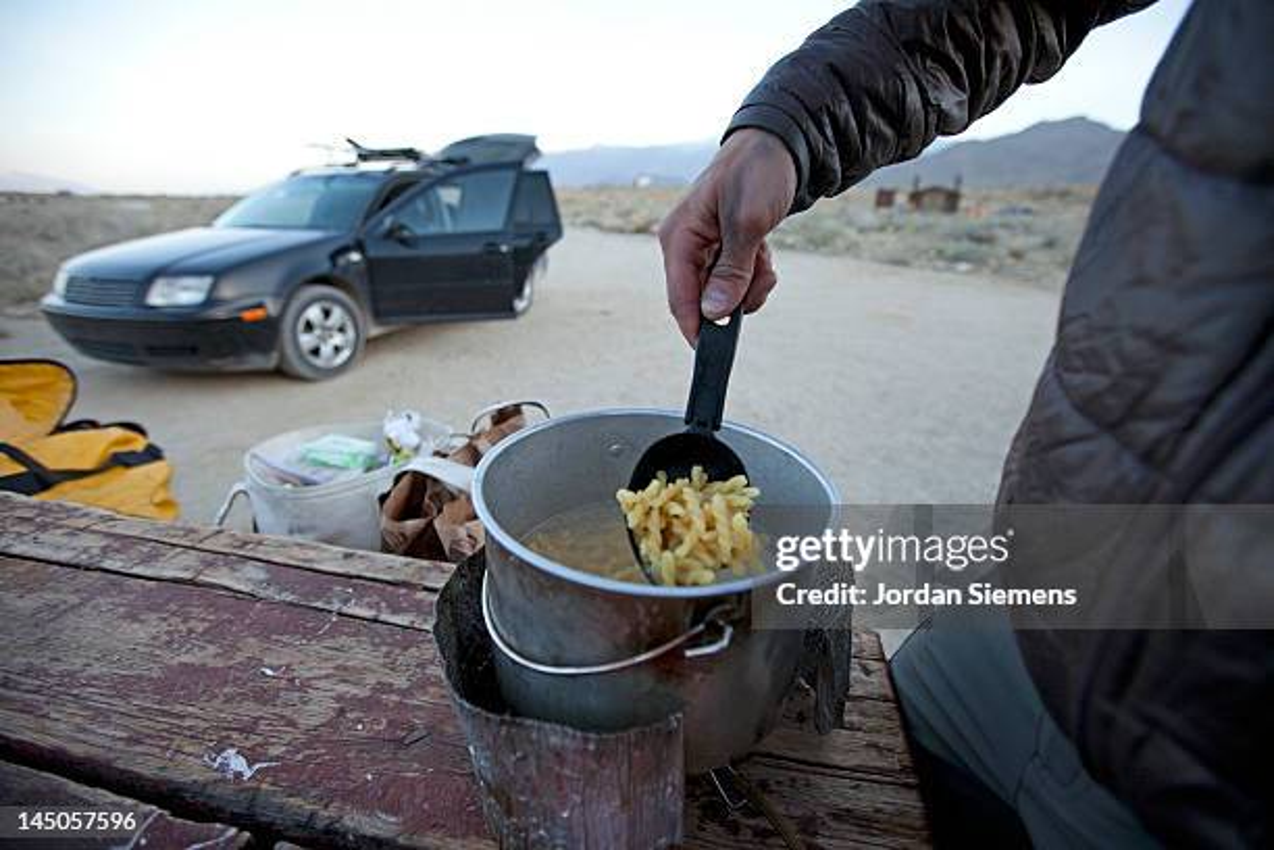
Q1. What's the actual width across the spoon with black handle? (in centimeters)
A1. Approx. 5.3 centimeters

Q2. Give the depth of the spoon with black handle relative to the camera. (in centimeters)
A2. Approx. 52.4 centimeters

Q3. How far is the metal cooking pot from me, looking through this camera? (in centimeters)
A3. Approx. 36.9 centimeters

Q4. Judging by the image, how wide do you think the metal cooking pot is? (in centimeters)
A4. Approx. 19.8 centimeters

